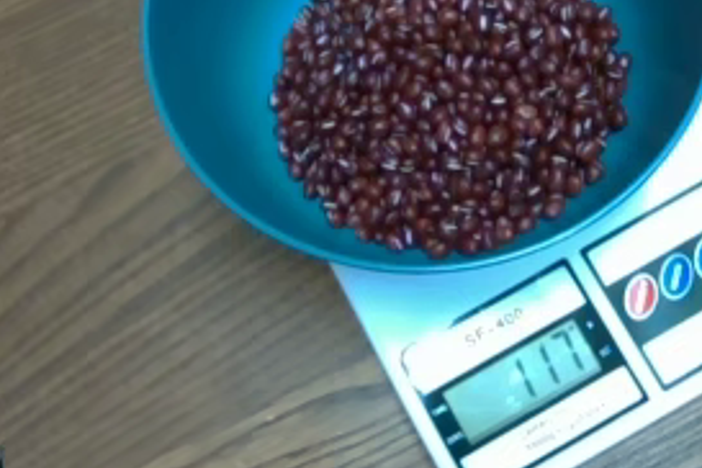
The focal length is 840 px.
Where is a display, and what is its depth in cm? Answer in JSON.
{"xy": [551, 366], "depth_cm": 28.8}
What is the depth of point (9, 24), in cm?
37.4
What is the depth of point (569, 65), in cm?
27.9
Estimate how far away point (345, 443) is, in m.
0.303
